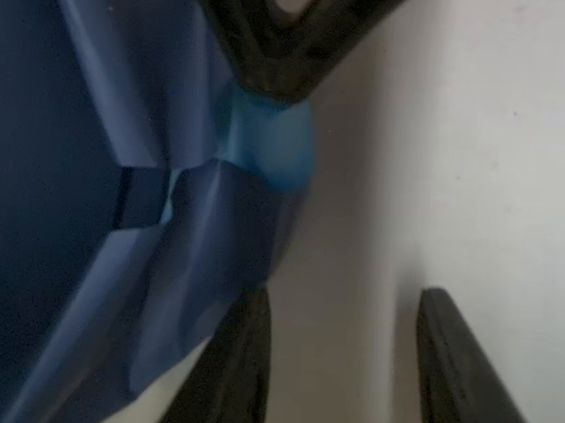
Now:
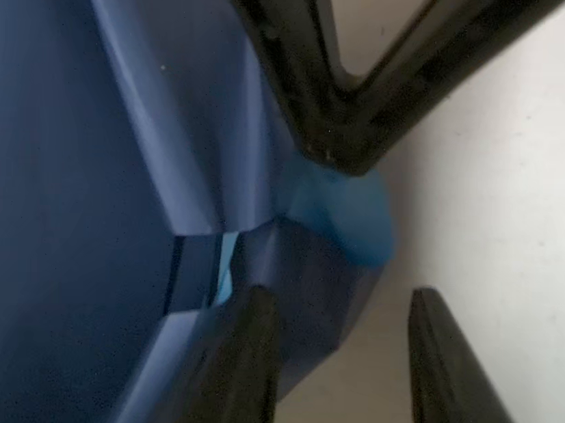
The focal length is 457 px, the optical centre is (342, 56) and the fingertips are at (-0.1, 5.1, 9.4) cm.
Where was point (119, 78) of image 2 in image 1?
[66, 15]
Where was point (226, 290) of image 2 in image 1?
[167, 215]
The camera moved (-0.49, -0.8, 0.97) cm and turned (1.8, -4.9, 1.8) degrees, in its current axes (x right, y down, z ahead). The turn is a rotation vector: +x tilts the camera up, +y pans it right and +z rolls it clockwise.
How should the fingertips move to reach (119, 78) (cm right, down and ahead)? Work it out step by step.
Match in image 1: (66, 15)
Lens distortion: small, but non-square pixels can throw off triangulation
Depth ~ 8.8 cm
Right of the camera = (x - centre x) * depth / focal length = (119 - 342) * 8.8 / 457 = -4.3 cm
Down from the camera = (y - centre y) * depth / focal length = (78 - 56) * 8.8 / 457 = 0.4 cm
From the fingertips = (right, down, depth) - fingertips = (-4.3, 0.4, 8.8) - (-0.1, 5.1, 9.4) = (-4.2, -4.7, -0.6) cm
Would closing now pinch that exact spot? no
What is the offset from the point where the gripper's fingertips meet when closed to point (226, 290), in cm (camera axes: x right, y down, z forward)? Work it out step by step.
Match in image 1: (167, 215)
Lens distortion: small
Corrected for the turn = (167, 215) rotated by (-1.8, 4.9, -1.8) degrees = (214, 231)
Disparity in y = 231 - 290 = -59 px
Pixels from centre = 231 - 56 = 175 px
Depth = (focal length * move down - pixels from centre * move ahead) / disparity = (457 * (-0.8) - 175 * 0.97) / (-59) = (-365.6 - 169.75) / (-59) = -535.35 / (-59) = 9.1 cm
Right of the camera ~ -2.3 cm
Down from the camera ~ 4.4 cm
From the fingertips = (right, down, depth) - fingertips = (-2.3, 4.4, 9.1) - (-0.1, 5.1, 9.4) = (-2.2, -0.7, -0.3) cm
Would closing now pinch that exact spot? maybe
